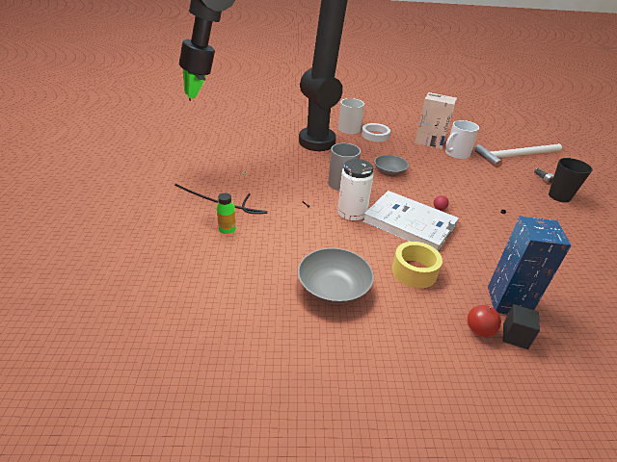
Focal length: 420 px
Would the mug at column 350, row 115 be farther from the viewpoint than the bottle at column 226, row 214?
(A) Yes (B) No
(A) Yes
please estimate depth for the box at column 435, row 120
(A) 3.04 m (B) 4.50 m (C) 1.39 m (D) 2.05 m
(C) 1.39 m
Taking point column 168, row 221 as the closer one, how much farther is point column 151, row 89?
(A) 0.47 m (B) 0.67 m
(B) 0.67 m
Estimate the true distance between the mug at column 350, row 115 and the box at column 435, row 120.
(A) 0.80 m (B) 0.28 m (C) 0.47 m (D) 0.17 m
(B) 0.28 m
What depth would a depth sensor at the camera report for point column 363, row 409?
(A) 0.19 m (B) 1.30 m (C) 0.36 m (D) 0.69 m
(D) 0.69 m
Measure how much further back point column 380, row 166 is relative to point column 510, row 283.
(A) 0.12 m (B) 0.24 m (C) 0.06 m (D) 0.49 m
(D) 0.49 m
